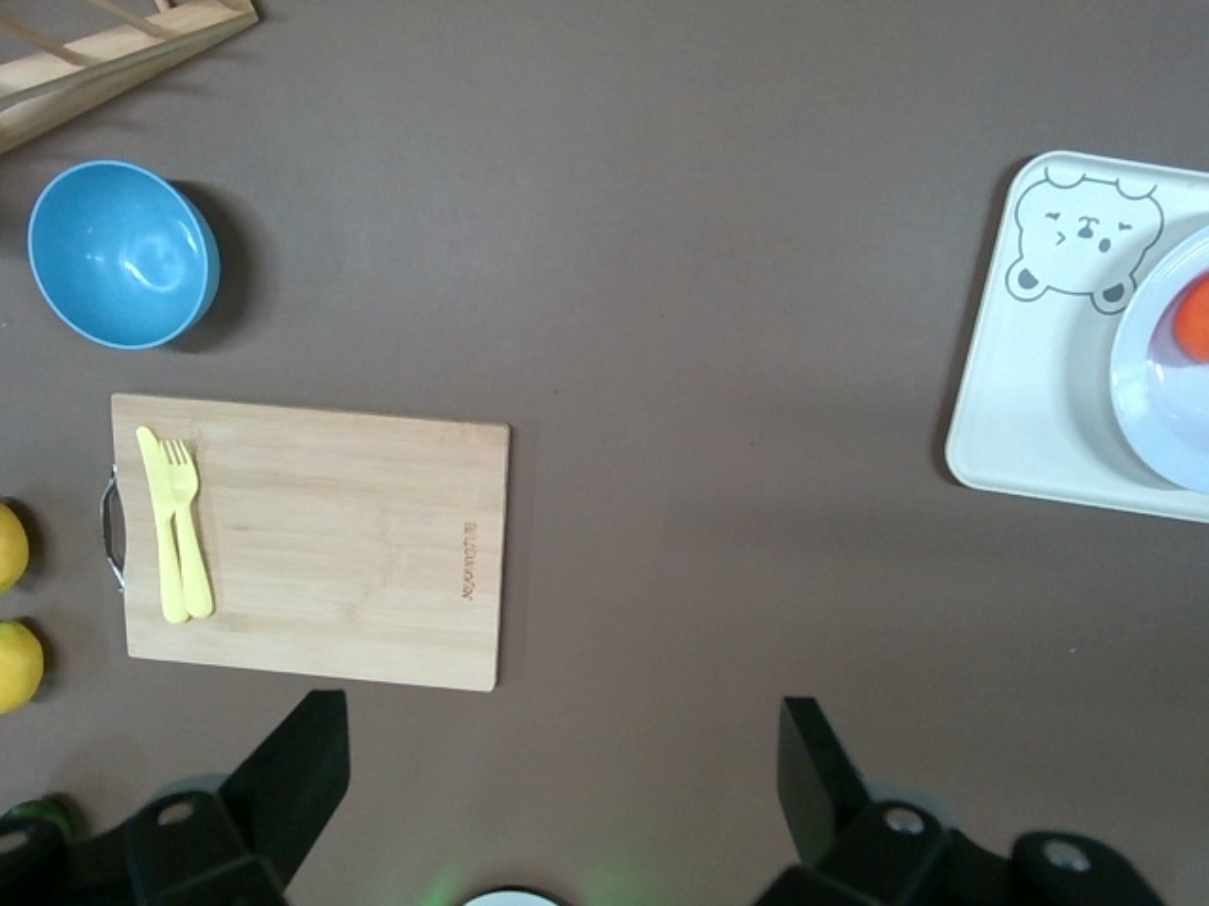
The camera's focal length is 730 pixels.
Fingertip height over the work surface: 453 millimetres
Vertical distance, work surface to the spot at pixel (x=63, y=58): 53 millimetres
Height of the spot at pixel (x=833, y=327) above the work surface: 0 millimetres
